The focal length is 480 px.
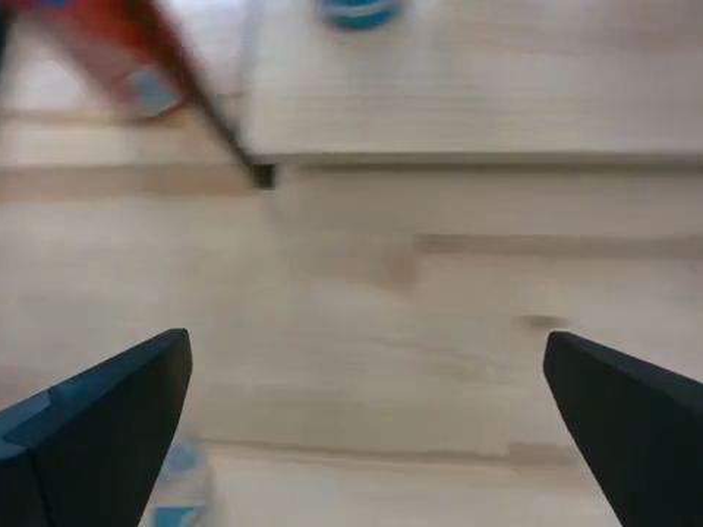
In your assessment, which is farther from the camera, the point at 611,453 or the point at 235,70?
the point at 235,70

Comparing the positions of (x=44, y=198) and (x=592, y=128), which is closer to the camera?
(x=592, y=128)

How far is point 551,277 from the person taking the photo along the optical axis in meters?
0.26

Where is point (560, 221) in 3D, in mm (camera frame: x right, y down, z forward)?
(114, -23, 266)

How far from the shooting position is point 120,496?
0.07 m

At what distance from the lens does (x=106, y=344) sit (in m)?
0.28

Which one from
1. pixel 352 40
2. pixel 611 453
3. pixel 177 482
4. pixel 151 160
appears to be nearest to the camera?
pixel 611 453

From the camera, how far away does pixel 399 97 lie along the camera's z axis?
0.24 metres

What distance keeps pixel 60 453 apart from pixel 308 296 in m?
0.21

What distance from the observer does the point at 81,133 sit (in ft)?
1.01

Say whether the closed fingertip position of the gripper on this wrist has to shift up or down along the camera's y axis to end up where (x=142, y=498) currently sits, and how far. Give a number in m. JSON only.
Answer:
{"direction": "down", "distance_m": 0.022}

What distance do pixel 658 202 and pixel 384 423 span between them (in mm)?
189

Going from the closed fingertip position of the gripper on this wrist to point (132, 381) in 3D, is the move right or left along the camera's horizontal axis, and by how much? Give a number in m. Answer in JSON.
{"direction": "left", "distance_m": 0.041}

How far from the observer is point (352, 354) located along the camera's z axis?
26.1 centimetres

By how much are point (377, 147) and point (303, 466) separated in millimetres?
171

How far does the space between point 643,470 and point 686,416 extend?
1.5cm

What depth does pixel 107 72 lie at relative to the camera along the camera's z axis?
9.93 inches

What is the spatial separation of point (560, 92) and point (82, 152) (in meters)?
0.29

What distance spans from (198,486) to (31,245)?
19.1 centimetres

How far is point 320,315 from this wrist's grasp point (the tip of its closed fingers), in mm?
159

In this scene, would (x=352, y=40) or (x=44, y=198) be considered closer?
(x=352, y=40)

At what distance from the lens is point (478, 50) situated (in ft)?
0.81

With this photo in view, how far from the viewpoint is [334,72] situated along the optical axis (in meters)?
0.25

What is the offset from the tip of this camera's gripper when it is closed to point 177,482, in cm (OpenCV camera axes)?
(-8.5, 8.2, 10.5)

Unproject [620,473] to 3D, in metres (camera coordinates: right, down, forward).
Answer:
(0.048, 0.038, 0.087)

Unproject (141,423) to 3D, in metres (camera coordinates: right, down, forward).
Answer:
(-0.037, 0.028, 0.081)

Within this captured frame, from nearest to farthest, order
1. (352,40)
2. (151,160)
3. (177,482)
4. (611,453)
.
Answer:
(611,453)
(177,482)
(352,40)
(151,160)
